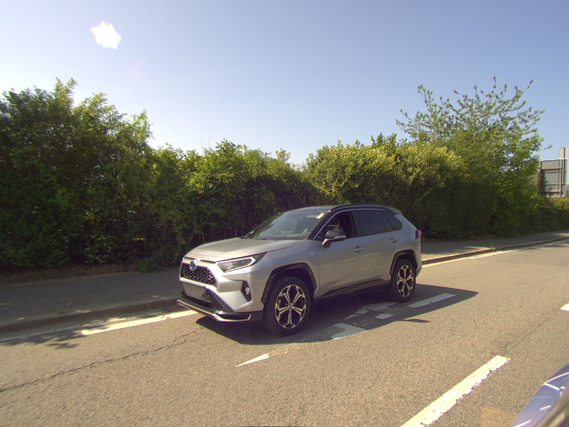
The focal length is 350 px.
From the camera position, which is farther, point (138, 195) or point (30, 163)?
point (138, 195)

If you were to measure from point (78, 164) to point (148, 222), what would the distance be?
1.92 meters

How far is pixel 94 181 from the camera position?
7603 millimetres

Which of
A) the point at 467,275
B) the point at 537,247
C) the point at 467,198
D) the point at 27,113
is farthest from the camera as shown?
the point at 467,198

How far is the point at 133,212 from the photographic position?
8.36 m

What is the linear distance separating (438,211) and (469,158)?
3.35 metres

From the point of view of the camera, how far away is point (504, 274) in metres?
9.44

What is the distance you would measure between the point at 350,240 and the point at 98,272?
573 cm

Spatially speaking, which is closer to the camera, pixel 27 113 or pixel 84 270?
pixel 27 113

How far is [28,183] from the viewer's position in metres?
6.91

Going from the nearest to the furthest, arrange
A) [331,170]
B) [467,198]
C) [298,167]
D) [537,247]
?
[331,170], [298,167], [537,247], [467,198]

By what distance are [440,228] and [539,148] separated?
933 cm

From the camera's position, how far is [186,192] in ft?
29.7

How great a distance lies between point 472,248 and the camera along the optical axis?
49.5 ft

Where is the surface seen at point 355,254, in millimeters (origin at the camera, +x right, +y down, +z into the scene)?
(1040, 577, 5279)

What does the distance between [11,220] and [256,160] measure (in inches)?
256

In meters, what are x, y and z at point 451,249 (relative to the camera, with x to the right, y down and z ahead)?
(6.78, 1.40, 14.69)

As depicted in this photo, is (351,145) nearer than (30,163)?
No

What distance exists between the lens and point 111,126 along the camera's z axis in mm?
7992

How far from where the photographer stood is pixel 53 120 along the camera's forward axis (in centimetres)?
691

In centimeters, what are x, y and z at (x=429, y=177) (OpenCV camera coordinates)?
(638, -153, 1584)

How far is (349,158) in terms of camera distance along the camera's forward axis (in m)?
13.3

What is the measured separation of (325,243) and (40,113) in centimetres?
649
